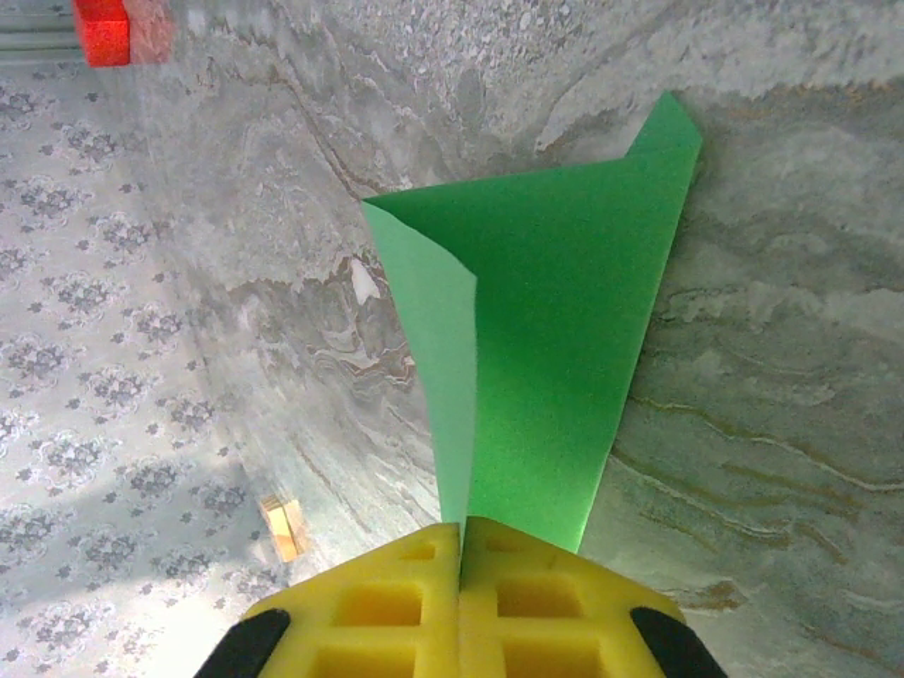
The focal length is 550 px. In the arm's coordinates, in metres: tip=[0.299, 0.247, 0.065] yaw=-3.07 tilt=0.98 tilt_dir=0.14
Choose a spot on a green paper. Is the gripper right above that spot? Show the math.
Green paper: at (526, 353)
Going straight down, the gripper lands at: (649, 442)
Gap right in the picture ≈ -0.013 m
Gap up in the picture ≈ 0.024 m
Picture right, in the arm's axes = (cos(yaw), sin(yaw)) = (cos(-3.07), sin(-3.07)) = (-0.997, -0.072)
Picture up, in the arm's axes = (-sin(yaw), cos(yaw)) = (0.072, -0.997)
Move = gap right × picture right + gap up × picture up = -0.013 × (-0.997, -0.072) + 0.024 × (0.072, -0.997) = (0.015, -0.023) m
Goal = tip + move = (0.299, 0.247) + (0.015, -0.023) = (0.314, 0.224) m
Length of the move = √(0.015² + (-0.023)²) = 0.027 m
Lined up (within 0.02 m)? 0.027 ≥ 0.02, so no
